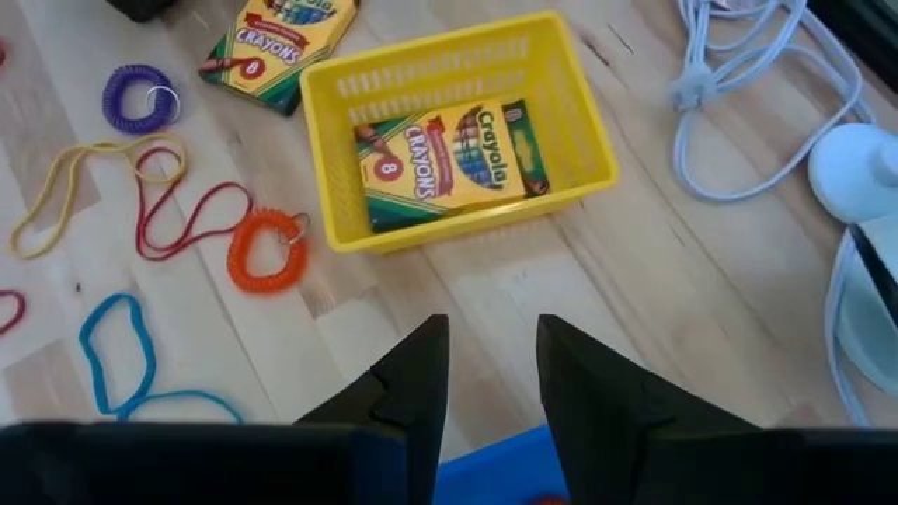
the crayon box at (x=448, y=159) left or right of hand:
left
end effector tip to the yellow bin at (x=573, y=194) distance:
14 cm
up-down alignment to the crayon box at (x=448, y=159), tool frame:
1 cm up
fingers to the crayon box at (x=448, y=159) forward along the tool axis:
19 cm
